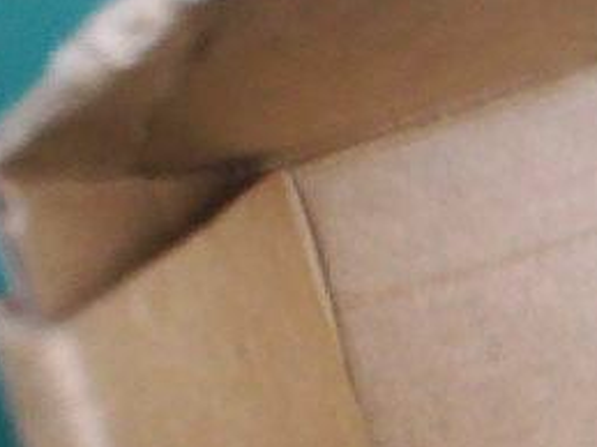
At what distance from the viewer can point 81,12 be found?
16.2 cm

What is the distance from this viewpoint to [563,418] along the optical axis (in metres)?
0.145

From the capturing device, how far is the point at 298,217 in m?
0.143

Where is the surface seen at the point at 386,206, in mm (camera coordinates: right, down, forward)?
(11, -2, 142)

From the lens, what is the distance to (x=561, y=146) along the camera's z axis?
5.50 inches

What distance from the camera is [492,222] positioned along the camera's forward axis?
0.465 feet

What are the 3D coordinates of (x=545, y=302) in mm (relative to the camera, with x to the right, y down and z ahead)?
(31, 10, 143)

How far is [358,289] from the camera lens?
14.4cm

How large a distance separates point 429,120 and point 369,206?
0.013m

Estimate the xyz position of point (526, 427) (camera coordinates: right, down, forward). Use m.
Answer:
(0.029, 0.026, 0.146)

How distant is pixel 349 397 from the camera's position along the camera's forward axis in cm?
14.1

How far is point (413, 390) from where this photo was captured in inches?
5.74

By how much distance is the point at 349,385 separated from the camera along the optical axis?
14.3 centimetres
